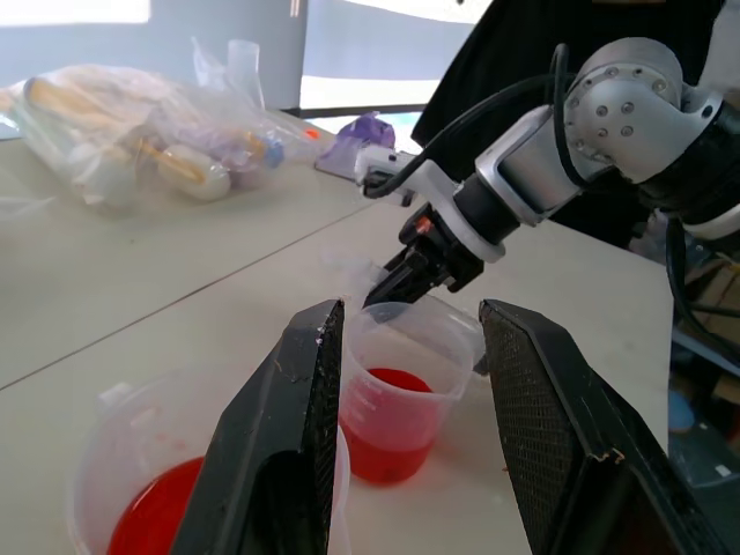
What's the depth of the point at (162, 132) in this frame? 19.9 inches.
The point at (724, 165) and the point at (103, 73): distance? 25.6 inches.
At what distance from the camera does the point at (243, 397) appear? 2.7 inches.
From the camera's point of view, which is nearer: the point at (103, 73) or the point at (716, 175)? The point at (716, 175).
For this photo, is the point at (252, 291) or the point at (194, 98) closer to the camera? The point at (252, 291).
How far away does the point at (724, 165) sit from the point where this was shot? 9.2 inches.
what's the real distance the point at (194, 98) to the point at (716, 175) 21.5 inches.
